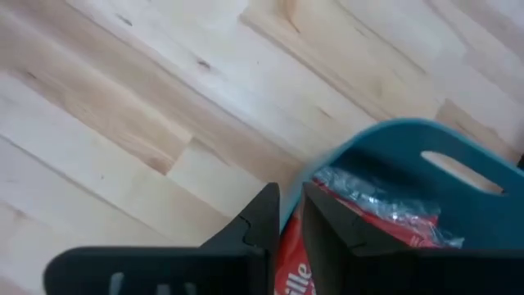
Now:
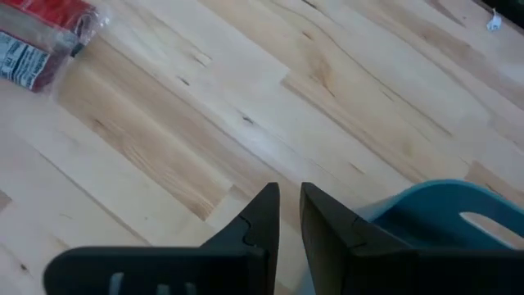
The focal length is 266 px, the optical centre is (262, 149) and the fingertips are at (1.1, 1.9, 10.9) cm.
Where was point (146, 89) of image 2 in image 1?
[82, 33]
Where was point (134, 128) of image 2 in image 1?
[75, 80]
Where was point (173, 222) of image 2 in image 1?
[131, 179]
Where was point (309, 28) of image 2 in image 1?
out of view
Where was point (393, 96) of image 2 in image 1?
[366, 31]
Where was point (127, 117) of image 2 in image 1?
[65, 67]
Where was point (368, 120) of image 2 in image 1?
[336, 59]
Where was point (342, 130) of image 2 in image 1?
[309, 71]
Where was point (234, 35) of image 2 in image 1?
out of view
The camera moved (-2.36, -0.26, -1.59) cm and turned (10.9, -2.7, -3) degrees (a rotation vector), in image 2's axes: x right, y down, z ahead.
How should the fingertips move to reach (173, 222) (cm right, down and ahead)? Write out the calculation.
Same point in image 1: (131, 179)
Lens distortion: small
Corrected for the turn = (131, 179) rotated by (-10.9, 2.7, 3) degrees = (139, 224)
Shift in x = 139 - 173 = -34 px
Pixels from centre = 139 - 262 = -123 px
Depth = (focal length * move right - pixels from centre * move ahead) / shift = (266 * (-2.36) - (-123) * (-1.59)) / (-34) = (-627.76 - 195.57) / (-34) = -823.33 / (-34) = 24.2 cm
Right of the camera = (x - centre x) * depth / focal length = (173 - 262) * 24.2 / 266 = -8.1 cm
Down from the camera = (y - centre y) * depth / focal length = (222 - 149) * 24.2 / 266 = 6.6 cm
From the fingertips = (right, down, depth) - fingertips = (-8.1, 6.6, 24.2) - (1.1, 1.9, 10.9) = (-9.2, 4.7, 13.3) cm
Between the fingers? no
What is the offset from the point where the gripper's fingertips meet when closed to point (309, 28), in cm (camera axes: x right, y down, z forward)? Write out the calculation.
Same point in image 1: out of view, so can't triangulate
Depth by eye ~ 29.5 cm
Right of the camera = (x - centre x) * depth / focal length = (309 - 262) * 29.5 / 266 = 5.2 cm
Down from the camera = (y - centre y) * depth / focal length = (28 - 149) * 29.5 / 266 = -13.4 cm
From the fingertips = (right, down, depth) - fingertips = (5.2, -13.4, 29.5) - (1.1, 1.9, 10.9) = (4.1, -15.3, 18.6) cm
Between the fingers? no
